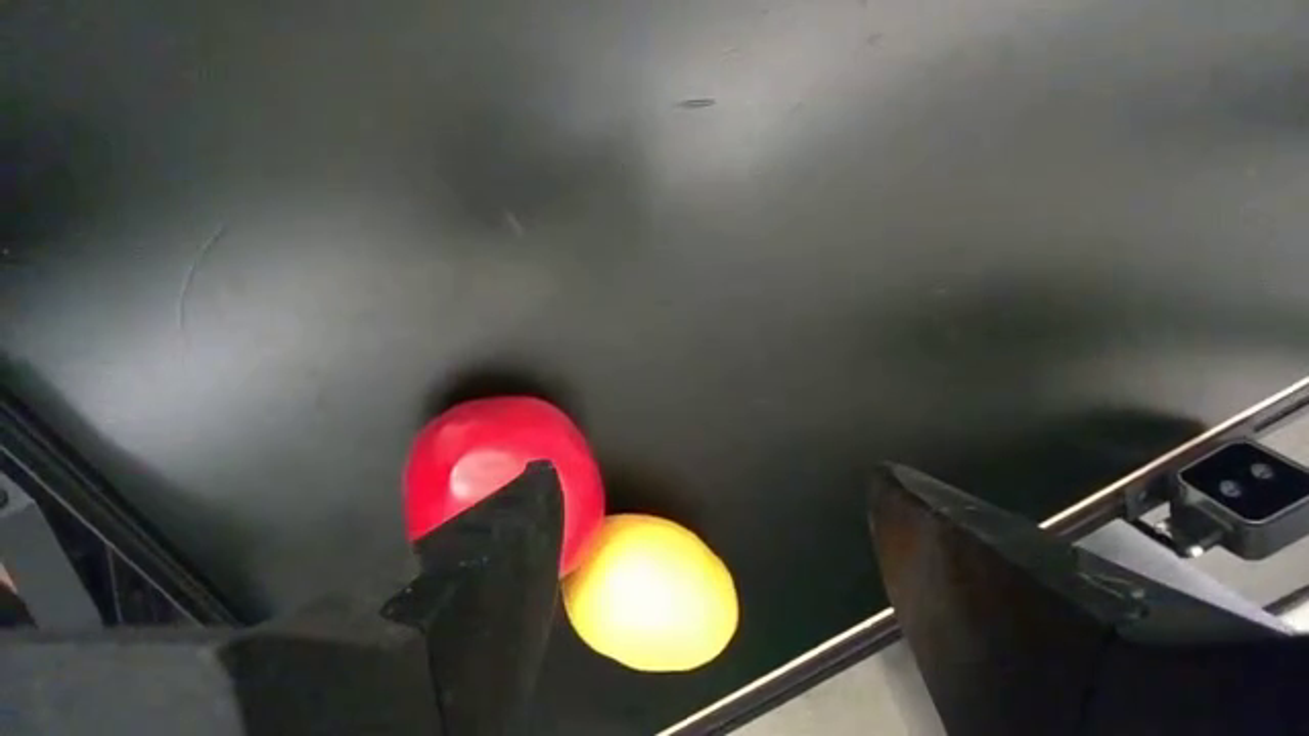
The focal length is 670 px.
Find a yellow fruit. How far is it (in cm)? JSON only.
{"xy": [647, 589], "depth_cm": 24.6}
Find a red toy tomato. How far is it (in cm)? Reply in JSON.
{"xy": [479, 442], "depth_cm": 21.1}
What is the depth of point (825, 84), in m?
0.238
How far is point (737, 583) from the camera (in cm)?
32.0
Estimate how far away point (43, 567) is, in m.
0.207
